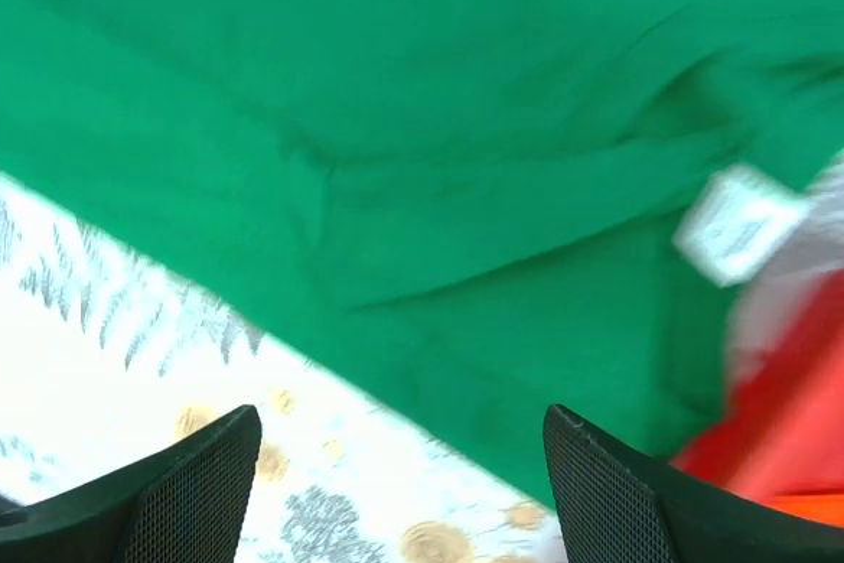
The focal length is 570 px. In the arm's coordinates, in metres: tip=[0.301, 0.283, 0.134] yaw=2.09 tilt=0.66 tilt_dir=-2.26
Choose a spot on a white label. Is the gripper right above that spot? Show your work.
White label: at (737, 223)
Spot straight below the gripper: (471, 321)
Offset right in the picture ≈ 0.094 m
Offset up in the picture ≈ 0.048 m
Picture right, in the arm's axes = (cos(yaw), sin(yaw)) = (cos(2.09), sin(2.09)) = (-0.496, 0.868)
Picture up, in the arm's axes = (-sin(yaw), cos(yaw)) = (-0.868, -0.496)
Move = offset right · picture right + offset up · picture up = 0.094 · (-0.496, 0.868) + 0.048 · (-0.868, -0.496) = (-0.088, 0.058) m
Goal = tip + move = (0.301, 0.283) + (-0.088, 0.058) = (0.213, 0.341) m
Length of the move = √((-0.088)² + 0.058²) = 0.105 m
Lined up (within 0.02 m)? 0.105 ≥ 0.02, so no
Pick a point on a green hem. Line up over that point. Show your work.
Green hem: at (450, 165)
Spot straight below the gripper: (471, 321)
Offset right in the picture ≈ -0.011 m
Offset up in the picture ≈ 0.068 m
Picture right, in the arm's axes = (cos(yaw), sin(yaw)) = (cos(2.09), sin(2.09)) = (-0.496, 0.868)
Picture up, in the arm's axes = (-sin(yaw), cos(yaw)) = (-0.868, -0.496)
Move = offset right · picture right + offset up · picture up = -0.011 · (-0.496, 0.868) + 0.068 · (-0.868, -0.496) = (-0.054, -0.043) m
Goal = tip + move = (0.301, 0.283) + (-0.054, -0.043) = (0.247, 0.240) m
Length of the move = √((-0.054)² + (-0.043)²) = 0.069 m
Lined up before the move (within 0.02 m)? 0.069 ≥ 0.02, so no
